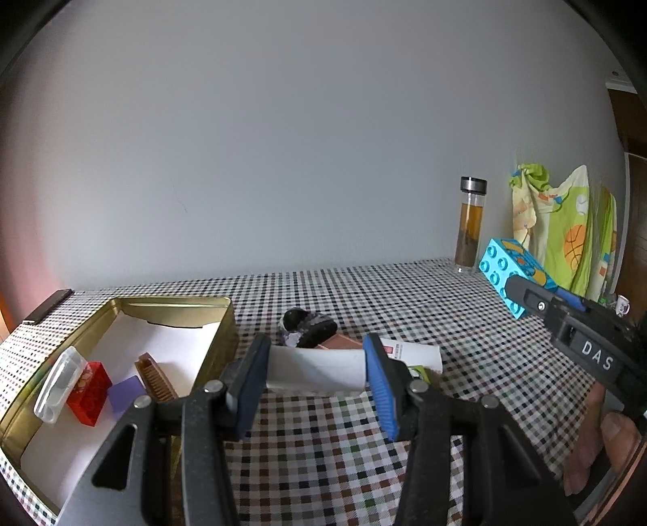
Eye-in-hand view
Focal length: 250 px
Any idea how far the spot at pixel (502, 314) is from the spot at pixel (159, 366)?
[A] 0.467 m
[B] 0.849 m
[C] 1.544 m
A
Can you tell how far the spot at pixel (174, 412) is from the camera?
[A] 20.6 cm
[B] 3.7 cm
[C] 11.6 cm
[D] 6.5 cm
D
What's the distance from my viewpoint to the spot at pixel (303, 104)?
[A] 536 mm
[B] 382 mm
B
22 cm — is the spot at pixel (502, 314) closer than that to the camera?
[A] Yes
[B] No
B
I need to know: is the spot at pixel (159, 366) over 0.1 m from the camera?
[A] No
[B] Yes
B
